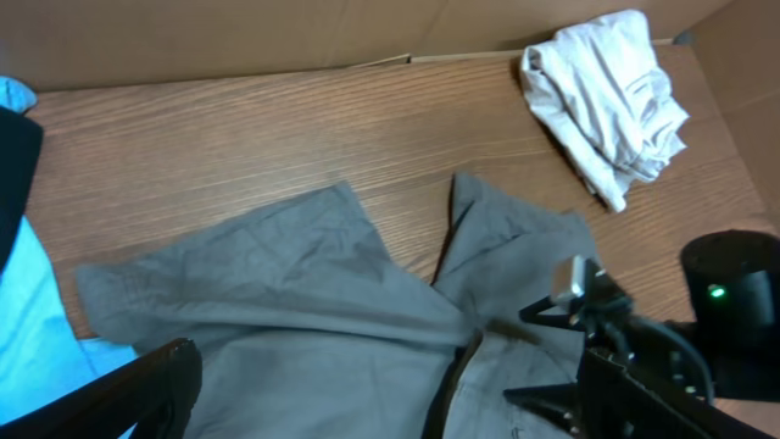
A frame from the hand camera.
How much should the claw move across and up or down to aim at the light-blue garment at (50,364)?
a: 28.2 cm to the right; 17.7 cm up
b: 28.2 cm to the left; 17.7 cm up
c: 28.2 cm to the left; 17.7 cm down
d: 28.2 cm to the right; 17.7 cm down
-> c
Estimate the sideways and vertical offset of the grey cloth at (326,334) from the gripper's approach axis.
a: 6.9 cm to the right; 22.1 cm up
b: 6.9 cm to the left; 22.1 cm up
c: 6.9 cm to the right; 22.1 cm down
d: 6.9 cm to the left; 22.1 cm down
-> d
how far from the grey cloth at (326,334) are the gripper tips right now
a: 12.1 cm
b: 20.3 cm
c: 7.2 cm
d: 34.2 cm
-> d
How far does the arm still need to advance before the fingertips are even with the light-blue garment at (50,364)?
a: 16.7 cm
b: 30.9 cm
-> a
